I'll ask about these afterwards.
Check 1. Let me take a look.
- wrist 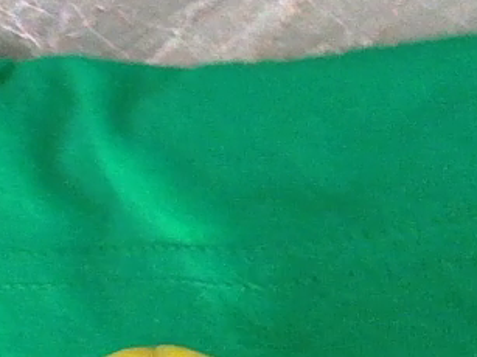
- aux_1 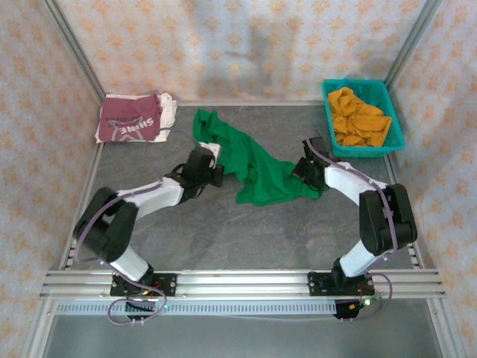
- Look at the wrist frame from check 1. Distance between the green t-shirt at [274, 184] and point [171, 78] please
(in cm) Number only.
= 3.2
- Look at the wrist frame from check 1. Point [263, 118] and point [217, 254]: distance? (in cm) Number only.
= 2.7
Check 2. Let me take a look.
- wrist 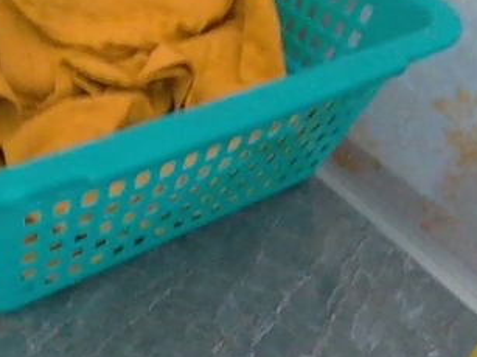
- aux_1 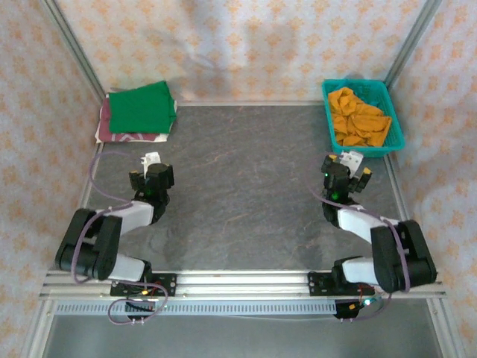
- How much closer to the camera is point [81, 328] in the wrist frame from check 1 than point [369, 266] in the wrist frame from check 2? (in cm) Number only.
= 19.6
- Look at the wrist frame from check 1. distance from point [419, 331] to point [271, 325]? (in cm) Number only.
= 2.4
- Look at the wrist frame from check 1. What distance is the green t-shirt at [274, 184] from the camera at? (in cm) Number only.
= 10.9
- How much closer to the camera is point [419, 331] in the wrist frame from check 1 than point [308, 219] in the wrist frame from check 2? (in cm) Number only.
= 21.2
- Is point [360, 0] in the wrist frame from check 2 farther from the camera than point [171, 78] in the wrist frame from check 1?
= yes
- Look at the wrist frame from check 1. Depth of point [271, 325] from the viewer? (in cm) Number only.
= 10.6
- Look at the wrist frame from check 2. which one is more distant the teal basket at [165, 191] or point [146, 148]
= teal basket at [165, 191]
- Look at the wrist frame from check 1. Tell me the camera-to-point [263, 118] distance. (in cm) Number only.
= 11.4
